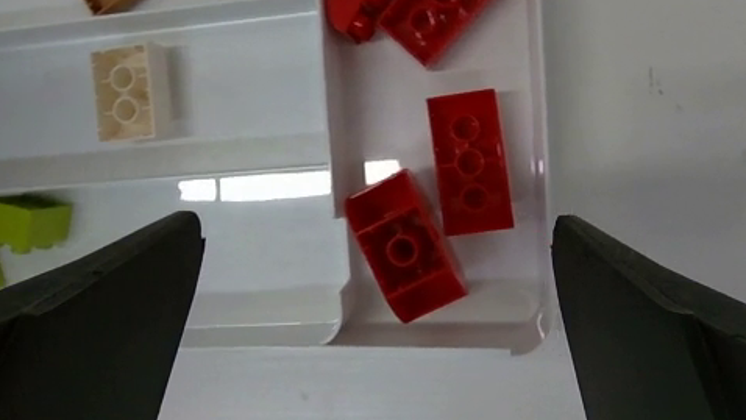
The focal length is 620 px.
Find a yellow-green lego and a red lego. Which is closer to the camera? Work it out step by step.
Yellow-green lego: at (28, 220), depth ≈ 29.7 cm
Red lego: at (406, 252), depth ≈ 26.6 cm
Comparison: 26.6 < 29.7
Closer to the camera: red lego
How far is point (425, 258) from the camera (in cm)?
26.4
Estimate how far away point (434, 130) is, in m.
0.28
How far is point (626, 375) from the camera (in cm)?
10.1
